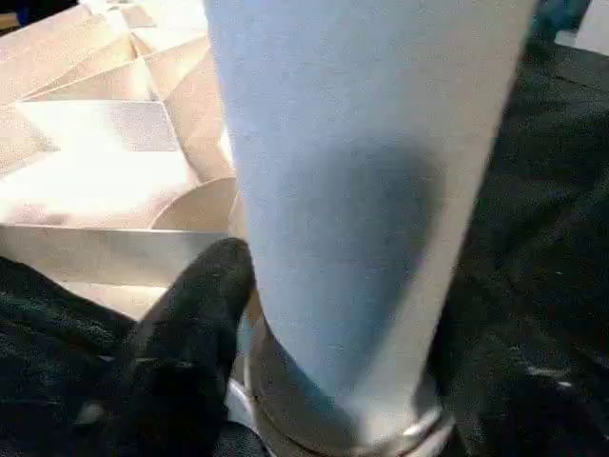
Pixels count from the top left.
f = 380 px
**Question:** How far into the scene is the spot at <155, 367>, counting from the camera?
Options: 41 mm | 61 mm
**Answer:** 61 mm

